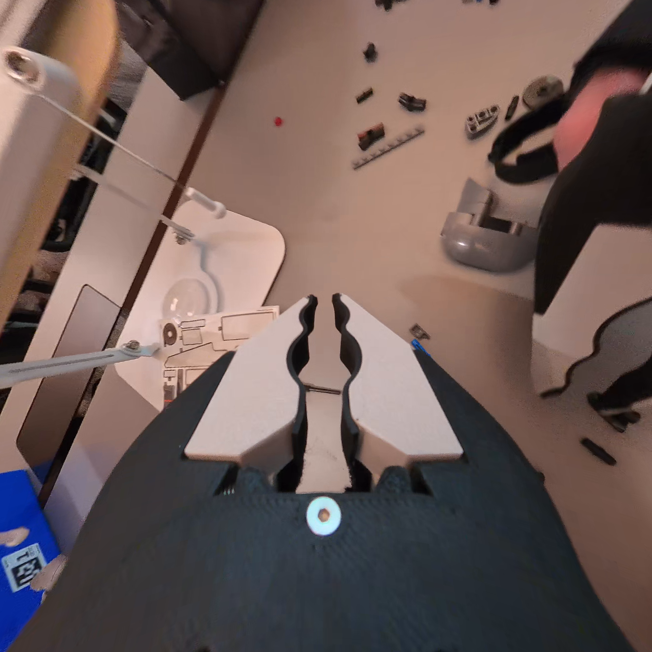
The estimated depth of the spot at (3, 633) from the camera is 25 cm.
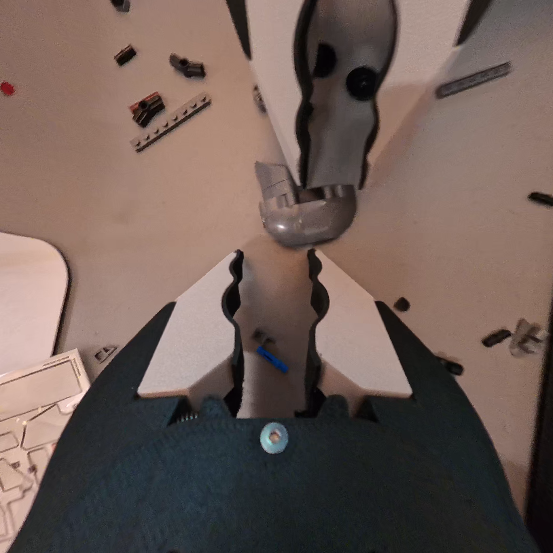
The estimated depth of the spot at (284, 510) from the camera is 4 cm.
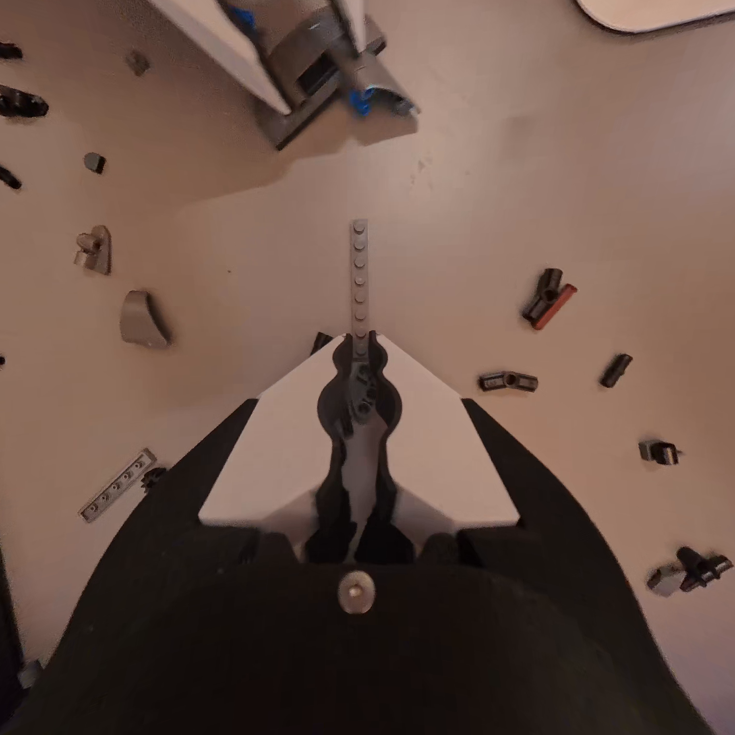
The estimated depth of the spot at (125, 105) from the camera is 16 cm.
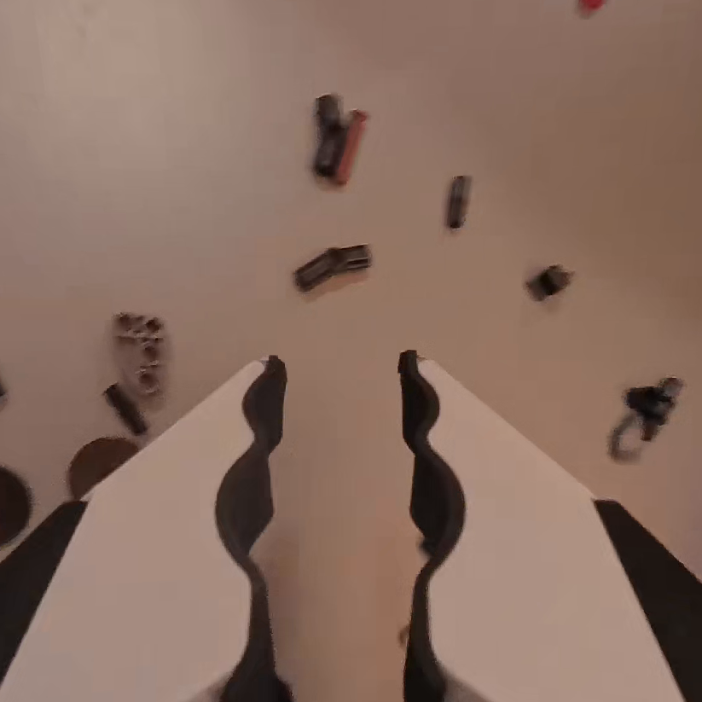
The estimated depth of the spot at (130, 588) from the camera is 8 cm.
